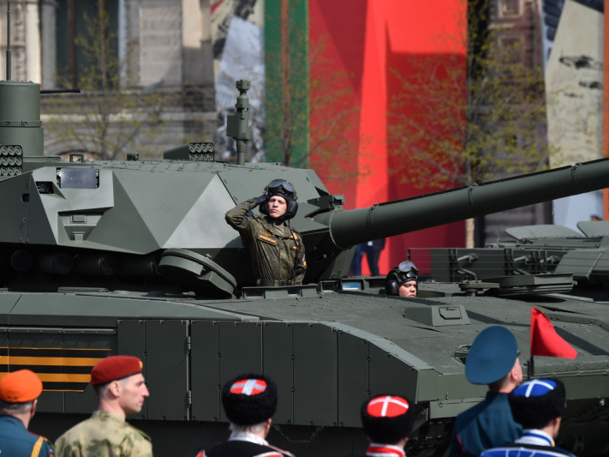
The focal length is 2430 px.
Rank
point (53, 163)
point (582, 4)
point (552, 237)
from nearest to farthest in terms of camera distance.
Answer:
point (53, 163) → point (552, 237) → point (582, 4)

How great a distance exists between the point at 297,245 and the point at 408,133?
133ft

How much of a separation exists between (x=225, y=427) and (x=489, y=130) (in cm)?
4285

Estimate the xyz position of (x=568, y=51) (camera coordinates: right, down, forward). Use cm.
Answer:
(675, -454, 6210)

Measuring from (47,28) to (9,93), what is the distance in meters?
40.0

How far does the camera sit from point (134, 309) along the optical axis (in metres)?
21.4

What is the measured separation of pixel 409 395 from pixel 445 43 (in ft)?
148

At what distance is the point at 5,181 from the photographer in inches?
930

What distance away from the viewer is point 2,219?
2336 cm

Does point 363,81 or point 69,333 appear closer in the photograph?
point 69,333

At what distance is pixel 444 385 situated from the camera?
1916cm

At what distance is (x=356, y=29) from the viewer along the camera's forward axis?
6204 cm

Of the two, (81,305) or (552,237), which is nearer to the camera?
(81,305)

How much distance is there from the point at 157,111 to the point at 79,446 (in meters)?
51.4

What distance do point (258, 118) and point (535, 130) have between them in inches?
286

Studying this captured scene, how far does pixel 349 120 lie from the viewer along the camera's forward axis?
6260cm

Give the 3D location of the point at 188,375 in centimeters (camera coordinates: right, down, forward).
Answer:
(-100, 127, 2096)

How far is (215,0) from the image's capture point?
63.8 meters

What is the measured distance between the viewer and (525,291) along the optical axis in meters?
25.3

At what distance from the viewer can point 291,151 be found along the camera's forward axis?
204 feet

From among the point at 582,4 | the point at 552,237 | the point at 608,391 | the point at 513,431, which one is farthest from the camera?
the point at 582,4

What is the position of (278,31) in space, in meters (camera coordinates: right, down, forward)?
(-0.66, -5.06, 62.34)

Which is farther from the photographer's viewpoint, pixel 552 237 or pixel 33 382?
pixel 552 237
